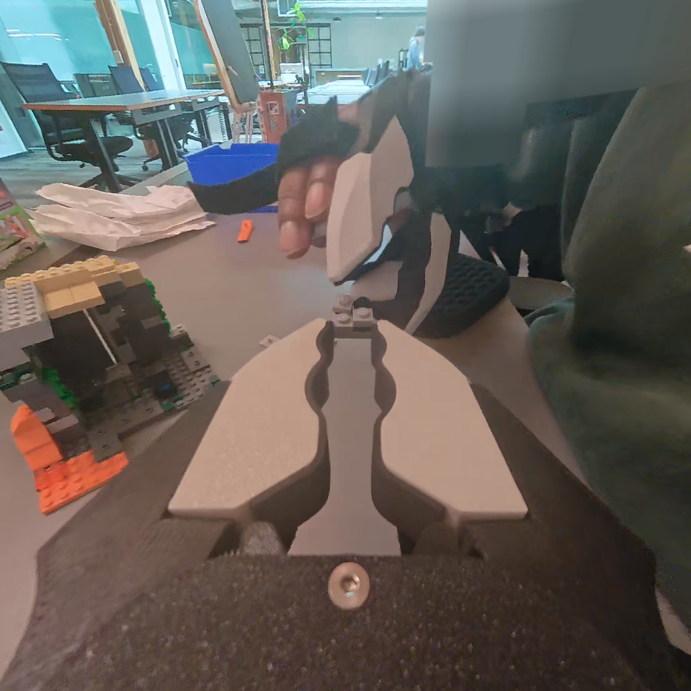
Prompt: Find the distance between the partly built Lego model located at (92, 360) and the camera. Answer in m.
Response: 0.296 meters.

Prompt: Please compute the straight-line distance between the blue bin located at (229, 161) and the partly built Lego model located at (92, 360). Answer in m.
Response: 0.467 meters.

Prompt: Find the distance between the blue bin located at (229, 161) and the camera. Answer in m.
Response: 0.618 meters.

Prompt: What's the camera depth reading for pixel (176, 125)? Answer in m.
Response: 3.805 meters.

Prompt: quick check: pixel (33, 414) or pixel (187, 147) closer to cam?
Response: Pixel (33, 414).

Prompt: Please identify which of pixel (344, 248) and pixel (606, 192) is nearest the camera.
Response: Pixel (344, 248).

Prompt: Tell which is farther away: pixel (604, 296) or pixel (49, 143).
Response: Pixel (49, 143).

